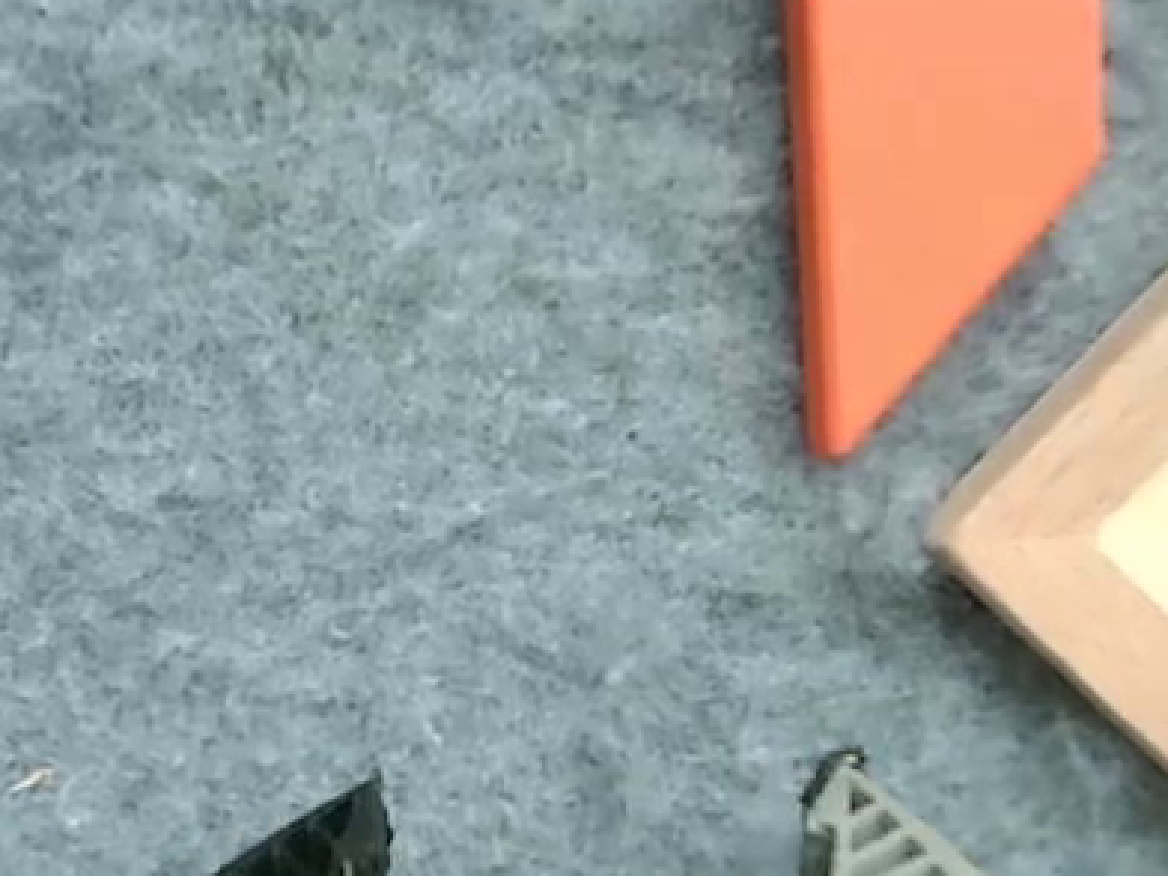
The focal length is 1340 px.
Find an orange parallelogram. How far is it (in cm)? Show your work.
Position in the image: (937, 120)
Opposite edges: (793, 185), (1085, 180)
Apparent span = sqrt((1085 - 793)^2 + (185 - 180)^2) = 292 px
Actual span ≈ 2.5 cm
Distance from the camera = focal length * actual span / apparent span = 1340 * 2.5 / 292 = 11.5 cm
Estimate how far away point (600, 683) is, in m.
0.136
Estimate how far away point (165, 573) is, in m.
0.136
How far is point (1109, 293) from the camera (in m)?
0.127
